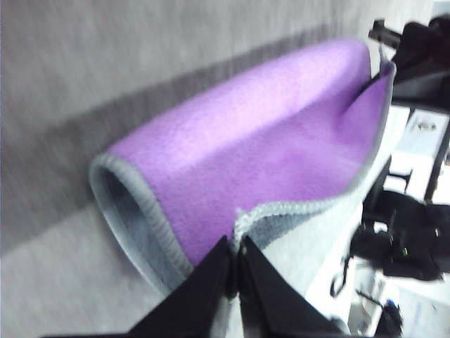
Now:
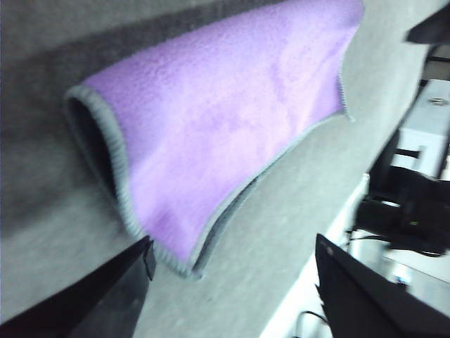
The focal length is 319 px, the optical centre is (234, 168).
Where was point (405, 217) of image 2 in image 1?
[398, 246]
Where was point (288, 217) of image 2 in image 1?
[288, 253]
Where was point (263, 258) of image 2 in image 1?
hidden
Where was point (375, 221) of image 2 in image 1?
[368, 248]
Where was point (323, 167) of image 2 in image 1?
hidden
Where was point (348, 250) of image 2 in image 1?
[344, 279]
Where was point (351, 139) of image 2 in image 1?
hidden
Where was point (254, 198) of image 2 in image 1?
hidden
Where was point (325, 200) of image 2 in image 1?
[323, 232]
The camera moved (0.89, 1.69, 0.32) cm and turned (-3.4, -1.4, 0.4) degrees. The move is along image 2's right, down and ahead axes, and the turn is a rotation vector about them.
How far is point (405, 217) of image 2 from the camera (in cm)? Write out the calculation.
Match in image 1: (398, 246)
Lens distortion: small
Corrected for the turn = (398, 246) rotated by (3.4, 1.4, -0.4) degrees = (406, 226)
Parallax in y = 226 - 217 = 9 px, too small to triangulate
Estimated depth ≈ 62.6 cm
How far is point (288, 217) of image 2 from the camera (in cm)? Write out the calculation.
Match in image 1: (288, 253)
Lens distortion: small
Corrected for the turn = (288, 253) rotated by (3.4, 1.4, -0.4) degrees = (296, 233)
Parallax in y = 233 - 217 = 16 px
Pixels from centre = 233 - 168 = 65 px
Depth = (focal length * move down - pixels from centre * move ahead) / parallax = (319 * 1.69 - 65 * 0.32) / 16 = (539.11 - 20.8) / 16 = 518.31 / 16 = 32.4 cm
